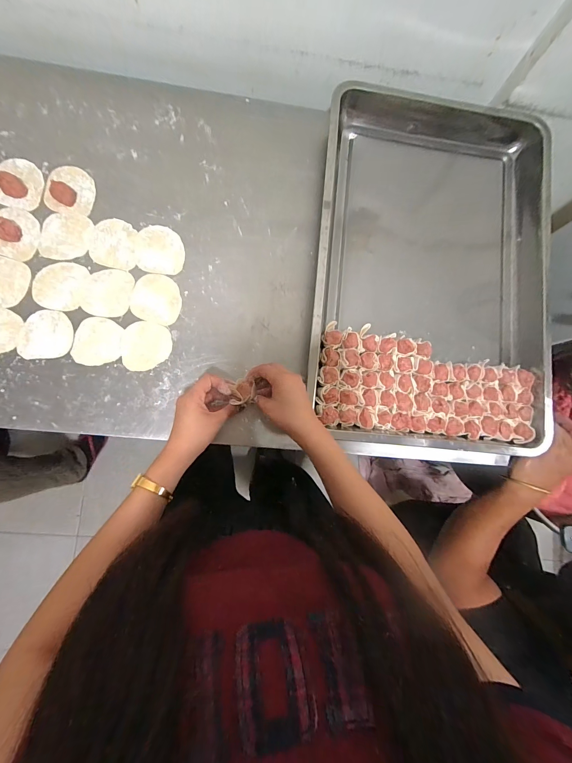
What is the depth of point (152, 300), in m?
0.495
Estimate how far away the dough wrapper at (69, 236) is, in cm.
49.3
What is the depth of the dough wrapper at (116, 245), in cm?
50.1
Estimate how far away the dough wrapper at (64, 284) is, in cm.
48.5
